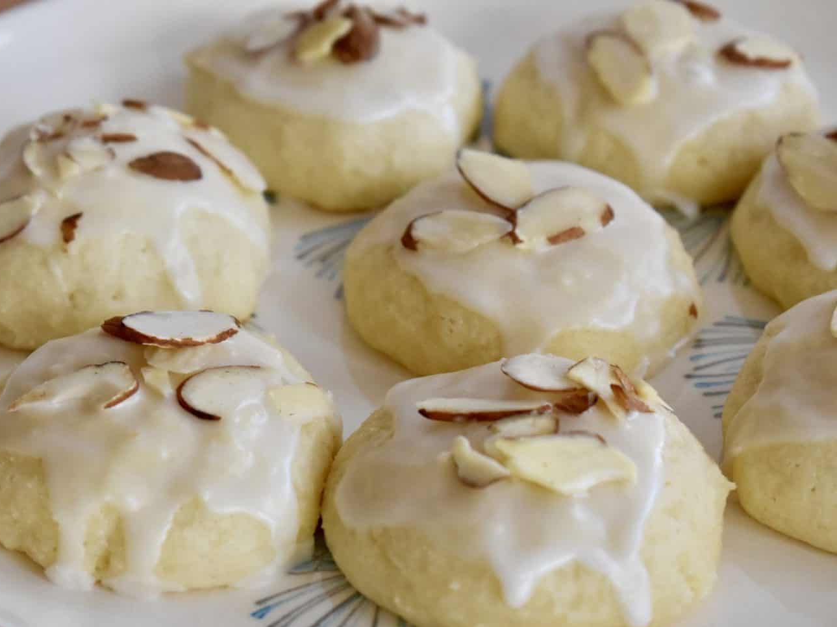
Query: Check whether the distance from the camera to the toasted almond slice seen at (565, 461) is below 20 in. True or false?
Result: True
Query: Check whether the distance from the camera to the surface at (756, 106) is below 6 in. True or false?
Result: False
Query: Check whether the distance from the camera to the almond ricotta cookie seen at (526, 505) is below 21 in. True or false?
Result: True
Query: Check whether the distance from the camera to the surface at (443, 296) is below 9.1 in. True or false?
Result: False
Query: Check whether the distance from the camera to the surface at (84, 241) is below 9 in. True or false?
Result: False
